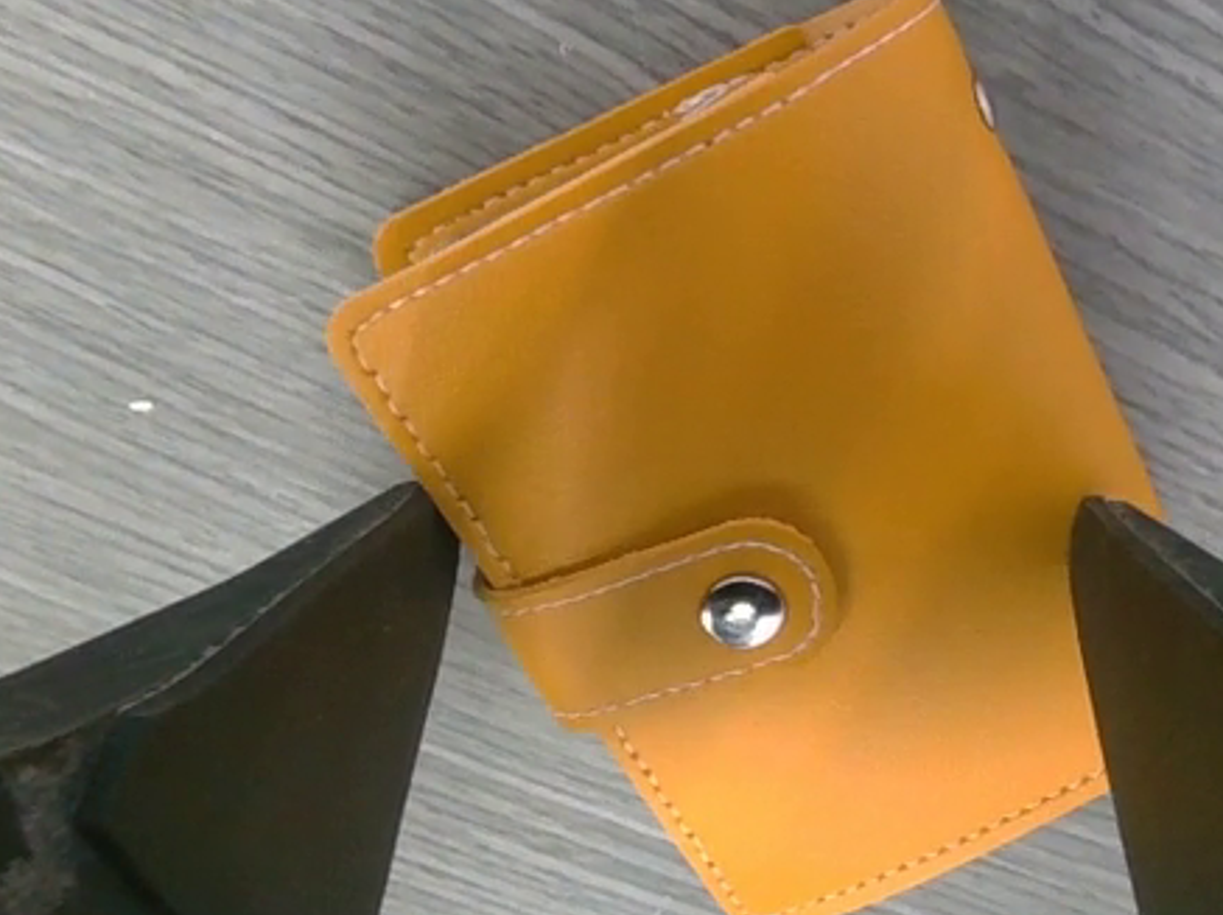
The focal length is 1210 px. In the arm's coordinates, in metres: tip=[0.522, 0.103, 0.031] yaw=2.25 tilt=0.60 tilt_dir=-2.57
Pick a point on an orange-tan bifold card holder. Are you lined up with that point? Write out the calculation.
Orange-tan bifold card holder: at (715, 359)
Where the gripper would land, going straight down: (751, 516)
Gap right in the image ≈ -0.004 m
Gap up in the image ≈ 0.024 m
Image right, in the arm's axes = (cos(yaw), sin(yaw)) = (cos(2.25), sin(2.25)) = (-0.628, 0.778)
Image up, in the arm's axes = (-sin(yaw), cos(yaw)) = (-0.778, -0.628)
Move = gap right × image right + gap up × image up = -0.004 × (-0.628, 0.778) + 0.024 × (-0.778, -0.628) = (-0.016, -0.018) m
Target = tip + move = (0.522, 0.103) + (-0.016, -0.018) = (0.506, 0.085) m
Length of the move = √((-0.016)² + (-0.018)²) = 0.024 m
Lined up (within 0.02 m)? 0.024 ≥ 0.02, so no
